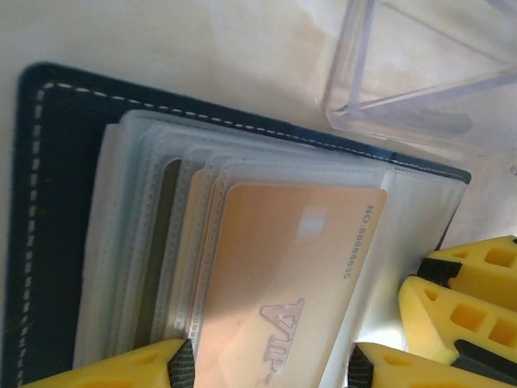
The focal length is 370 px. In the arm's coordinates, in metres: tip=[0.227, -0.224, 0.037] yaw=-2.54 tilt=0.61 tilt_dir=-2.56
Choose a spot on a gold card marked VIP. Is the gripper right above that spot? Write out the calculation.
Gold card marked VIP: at (284, 296)
Spot straight below the gripper: (251, 335)
Gap right in the picture ≈ 0.011 m
Gap up in the picture ≈ 0.009 m
Picture right, in the arm's axes = (cos(yaw), sin(yaw)) = (cos(-2.54), sin(-2.54)) = (-0.824, -0.566)
Picture up, in the arm's axes = (-sin(yaw), cos(yaw)) = (0.566, -0.824)
Move = gap right × picture right + gap up × picture up = 0.011 × (-0.824, -0.566) + 0.009 × (0.566, -0.824) = (-0.004, -0.014) m
Goal = tip + move = (0.227, -0.224) + (-0.004, -0.014) = (0.223, -0.238) m
Length of the move = √((-0.004)² + (-0.014)²) = 0.015 m
Lined up (within 0.02 m)? 0.015 < 0.02, so yes
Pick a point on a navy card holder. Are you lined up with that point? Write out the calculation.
Navy card holder: at (62, 185)
Spot straight below the gripper: (251, 335)
Gap right in the picture ≈ -0.035 m
Gap up in the picture ≈ 0.048 m
Picture right, in the arm's axes = (cos(yaw), sin(yaw)) = (cos(-2.54), sin(-2.54)) = (-0.824, -0.566)
Picture up, in the arm's axes = (-sin(yaw), cos(yaw)) = (0.566, -0.824)
Move = gap right × picture right + gap up × picture up = -0.035 × (-0.824, -0.566) + 0.048 × (0.566, -0.824) = (0.056, -0.020) m
Goal = tip + move = (0.227, -0.224) + (0.056, -0.020) = (0.283, -0.244) m
Length of the move = √(0.056² + (-0.020)²) = 0.059 m
Lined up (within 0.02 m)? 0.059 ≥ 0.02, so no
